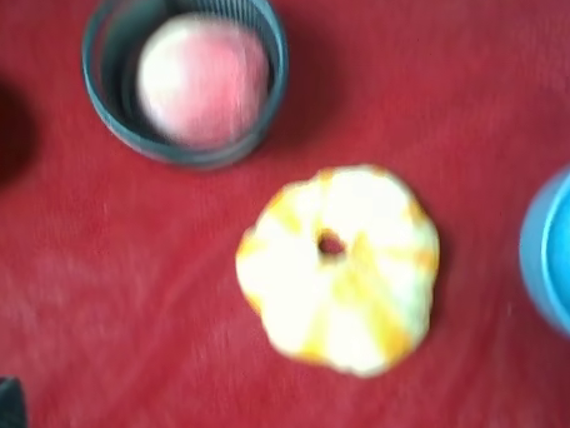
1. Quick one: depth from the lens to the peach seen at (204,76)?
0.355 m
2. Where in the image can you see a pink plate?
not in view
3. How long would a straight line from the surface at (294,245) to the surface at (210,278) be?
0.055 m
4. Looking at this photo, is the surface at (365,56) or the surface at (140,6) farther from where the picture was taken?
the surface at (365,56)
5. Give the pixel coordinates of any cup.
(186,158)
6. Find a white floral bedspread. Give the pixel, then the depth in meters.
not found
